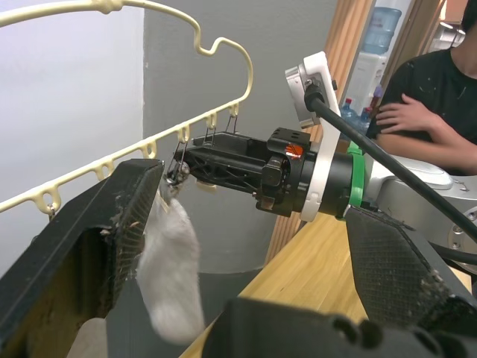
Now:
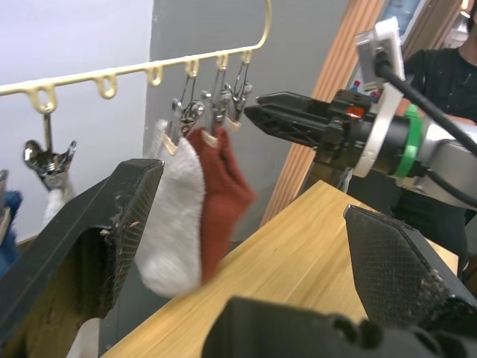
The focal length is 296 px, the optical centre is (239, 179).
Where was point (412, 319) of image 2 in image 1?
on the gripper
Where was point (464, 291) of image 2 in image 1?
on the gripper
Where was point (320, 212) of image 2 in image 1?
[324, 243]
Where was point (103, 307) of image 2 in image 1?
on the gripper
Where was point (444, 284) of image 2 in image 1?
on the gripper
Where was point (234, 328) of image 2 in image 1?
on the gripper
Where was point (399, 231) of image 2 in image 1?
on the gripper
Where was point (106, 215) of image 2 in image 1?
on the gripper
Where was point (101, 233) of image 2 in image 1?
on the gripper
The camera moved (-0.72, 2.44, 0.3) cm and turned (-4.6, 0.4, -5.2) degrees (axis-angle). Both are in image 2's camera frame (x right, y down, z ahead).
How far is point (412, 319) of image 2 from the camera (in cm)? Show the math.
In image 1: it moves with the camera, so can't triangulate
Depth ~ 6.9 cm
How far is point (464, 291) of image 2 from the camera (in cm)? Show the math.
In image 1: it moves with the camera, so can't triangulate
Depth ~ 6.3 cm
